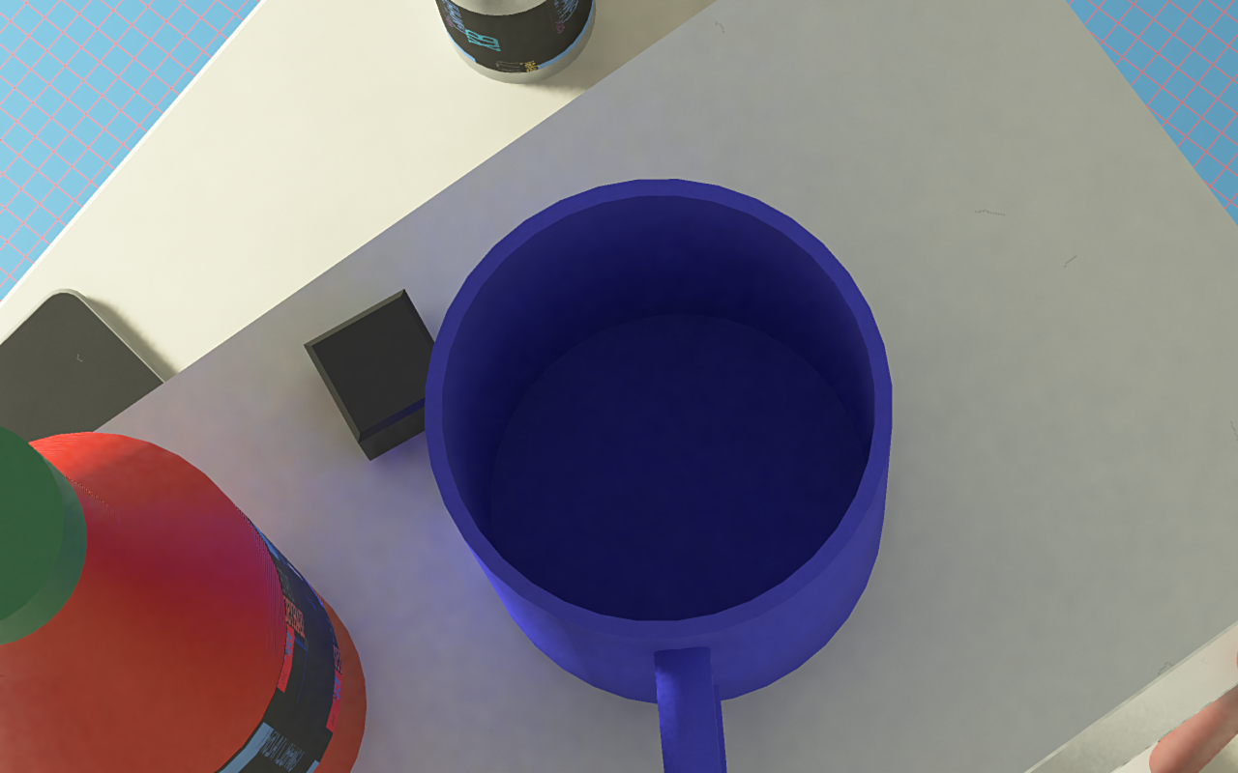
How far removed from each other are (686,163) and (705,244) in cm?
7.6

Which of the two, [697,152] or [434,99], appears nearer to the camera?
[697,152]

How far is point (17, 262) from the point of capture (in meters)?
2.095

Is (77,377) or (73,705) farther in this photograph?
(77,377)

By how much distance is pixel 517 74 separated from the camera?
1.393m

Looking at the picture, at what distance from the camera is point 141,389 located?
4.535 feet

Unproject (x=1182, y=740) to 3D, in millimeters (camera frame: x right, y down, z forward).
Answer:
(177, 111, 1216)

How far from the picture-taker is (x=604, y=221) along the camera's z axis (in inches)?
27.02

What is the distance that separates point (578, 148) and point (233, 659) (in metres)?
0.195

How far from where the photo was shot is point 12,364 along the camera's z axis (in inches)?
54.58

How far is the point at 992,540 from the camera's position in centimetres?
76.2

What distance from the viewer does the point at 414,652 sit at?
76.3 centimetres

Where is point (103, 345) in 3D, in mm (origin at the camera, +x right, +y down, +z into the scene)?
(-184, -15, 1386)

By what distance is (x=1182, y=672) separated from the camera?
3.430 feet

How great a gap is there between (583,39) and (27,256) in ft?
2.510

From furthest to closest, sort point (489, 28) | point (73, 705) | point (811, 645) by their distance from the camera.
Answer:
point (489, 28)
point (811, 645)
point (73, 705)

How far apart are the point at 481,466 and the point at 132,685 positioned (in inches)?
6.16
